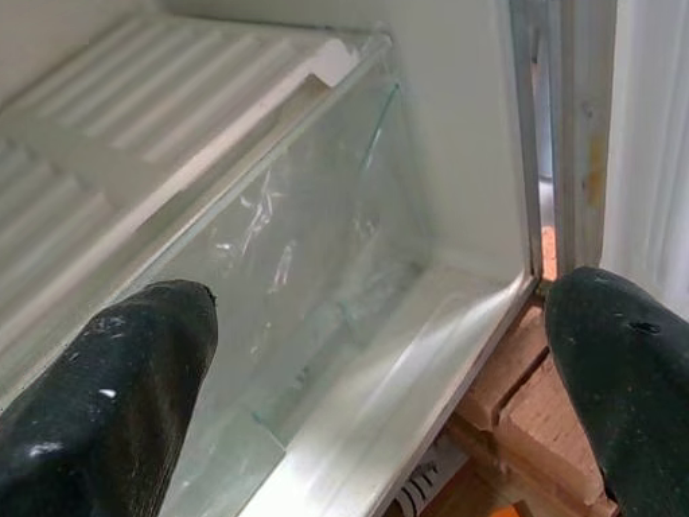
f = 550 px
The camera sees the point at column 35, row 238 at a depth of 0.29 metres.
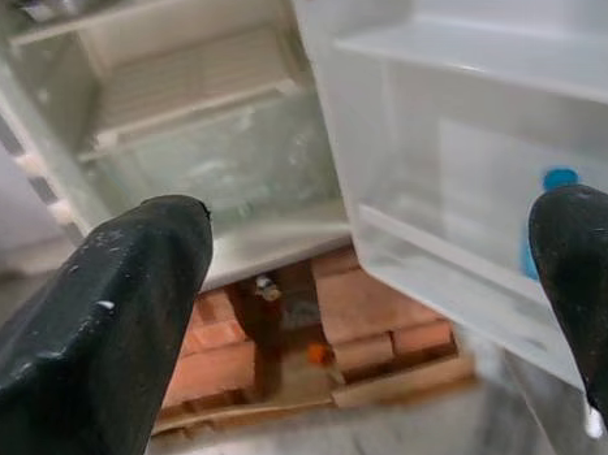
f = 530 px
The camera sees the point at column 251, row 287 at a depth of 1.05 metres.
